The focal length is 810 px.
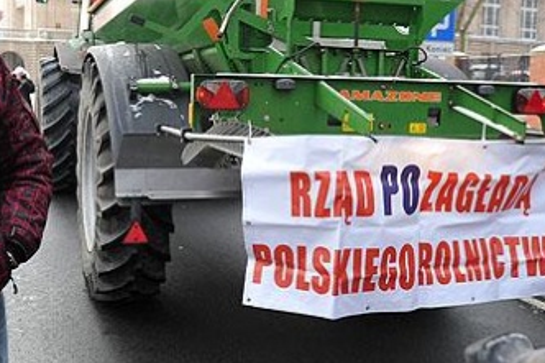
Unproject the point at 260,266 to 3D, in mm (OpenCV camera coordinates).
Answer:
(-52, 350, 3348)

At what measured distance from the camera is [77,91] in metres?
7.71

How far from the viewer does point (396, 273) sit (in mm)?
3373

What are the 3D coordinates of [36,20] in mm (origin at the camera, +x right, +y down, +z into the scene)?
(-18691, -12771, 63191)

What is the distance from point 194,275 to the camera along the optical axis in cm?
621

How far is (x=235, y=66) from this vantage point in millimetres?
4799

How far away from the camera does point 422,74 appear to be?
17.6 feet

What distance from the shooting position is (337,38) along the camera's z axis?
16.8 feet

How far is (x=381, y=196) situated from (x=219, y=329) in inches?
81.0

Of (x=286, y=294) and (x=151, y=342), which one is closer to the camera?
(x=286, y=294)

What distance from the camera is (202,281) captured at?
19.9 ft

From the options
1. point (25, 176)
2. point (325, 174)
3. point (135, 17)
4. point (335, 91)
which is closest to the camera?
point (25, 176)

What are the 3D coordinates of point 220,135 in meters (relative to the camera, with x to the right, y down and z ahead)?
(-0.25, -0.22, 3.83)

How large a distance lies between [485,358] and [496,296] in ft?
7.70

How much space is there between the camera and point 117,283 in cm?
491

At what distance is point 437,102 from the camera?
4.28m

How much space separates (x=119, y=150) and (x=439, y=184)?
1764mm

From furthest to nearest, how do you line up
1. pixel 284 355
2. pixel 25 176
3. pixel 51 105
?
pixel 51 105
pixel 284 355
pixel 25 176

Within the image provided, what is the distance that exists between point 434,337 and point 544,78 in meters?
12.4

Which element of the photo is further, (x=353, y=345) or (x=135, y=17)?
(x=135, y=17)

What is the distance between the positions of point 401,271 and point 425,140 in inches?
21.7

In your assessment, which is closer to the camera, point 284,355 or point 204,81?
point 204,81

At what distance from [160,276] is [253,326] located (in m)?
0.67
